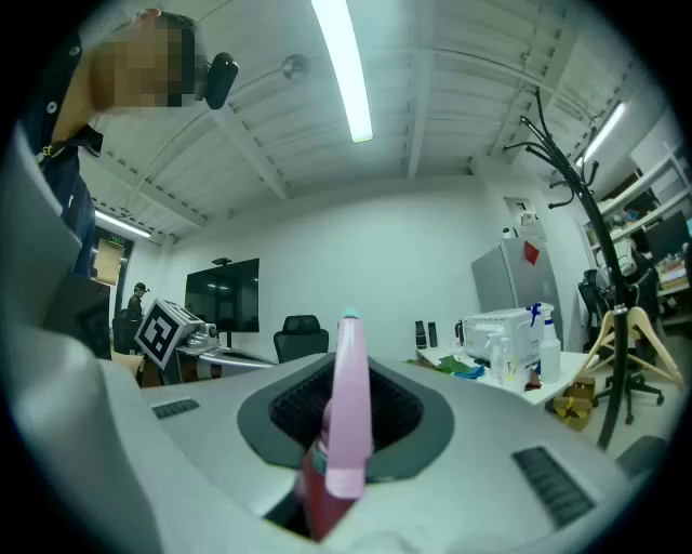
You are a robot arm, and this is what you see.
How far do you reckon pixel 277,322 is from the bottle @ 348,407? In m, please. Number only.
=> 1.90
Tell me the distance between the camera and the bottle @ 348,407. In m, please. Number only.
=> 0.05
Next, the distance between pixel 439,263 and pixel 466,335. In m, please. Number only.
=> 0.84
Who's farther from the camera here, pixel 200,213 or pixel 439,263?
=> pixel 200,213
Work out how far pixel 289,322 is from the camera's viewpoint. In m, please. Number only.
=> 1.45
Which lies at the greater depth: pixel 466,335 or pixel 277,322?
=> pixel 277,322
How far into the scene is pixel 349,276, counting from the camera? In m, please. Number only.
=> 1.66
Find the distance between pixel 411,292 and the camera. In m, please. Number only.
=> 1.51
